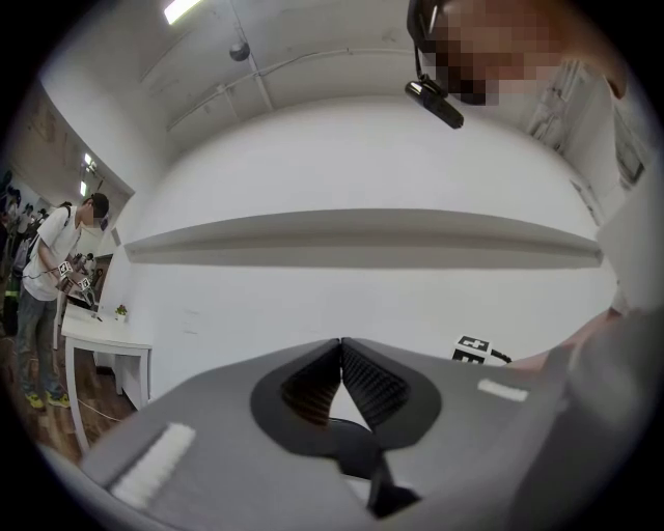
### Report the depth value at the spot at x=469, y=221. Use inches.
18.9 in

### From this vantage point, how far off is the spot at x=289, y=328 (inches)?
21.2 in

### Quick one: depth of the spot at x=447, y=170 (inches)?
20.9 in

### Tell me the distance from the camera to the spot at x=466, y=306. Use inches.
18.9 in

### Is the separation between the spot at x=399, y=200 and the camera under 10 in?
no

